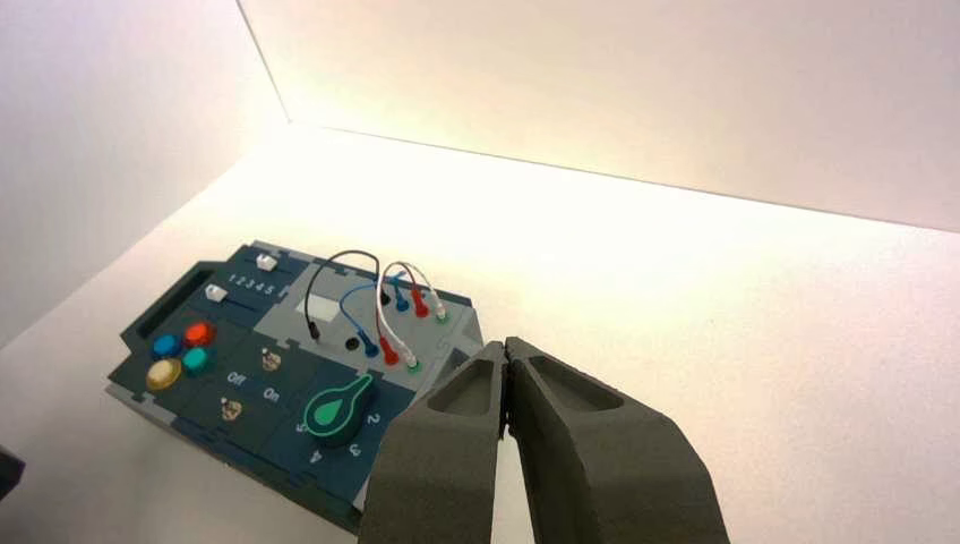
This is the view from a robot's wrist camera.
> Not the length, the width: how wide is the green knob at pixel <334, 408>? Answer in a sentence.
I'd put it at 5.0 cm.
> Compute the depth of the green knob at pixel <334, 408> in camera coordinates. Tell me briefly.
Close to 38.4 cm.
